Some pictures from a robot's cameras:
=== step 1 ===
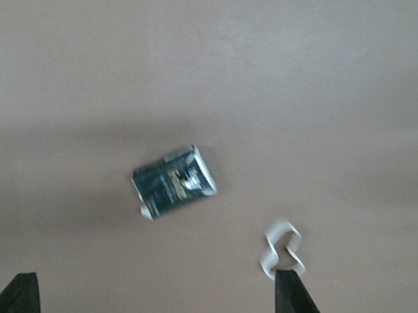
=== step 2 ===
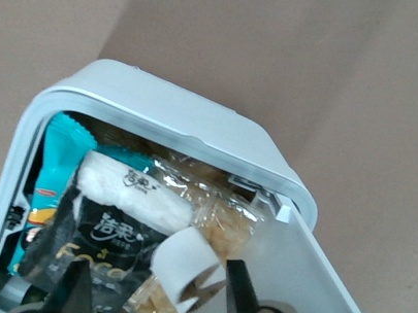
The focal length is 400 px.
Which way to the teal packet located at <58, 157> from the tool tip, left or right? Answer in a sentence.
For alignment with the teal packet located at <58, 157>, the direction of travel is left.
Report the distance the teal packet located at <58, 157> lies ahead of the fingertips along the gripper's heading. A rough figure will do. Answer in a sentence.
The forward distance from the fingertips along the approach axis to the teal packet located at <58, 157> is 3 cm.
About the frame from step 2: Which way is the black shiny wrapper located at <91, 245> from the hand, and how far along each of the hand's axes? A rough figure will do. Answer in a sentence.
Relative to the jaws and in their own frame, the black shiny wrapper located at <91, 245> is 3 cm left, 1 cm up and 1 cm forward.
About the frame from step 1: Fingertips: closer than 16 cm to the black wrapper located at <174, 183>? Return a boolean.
False
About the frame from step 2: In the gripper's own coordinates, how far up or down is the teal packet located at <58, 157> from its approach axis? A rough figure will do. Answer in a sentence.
To line the gripper up with the teal packet located at <58, 157> in its own frame, it must move 5 cm up.
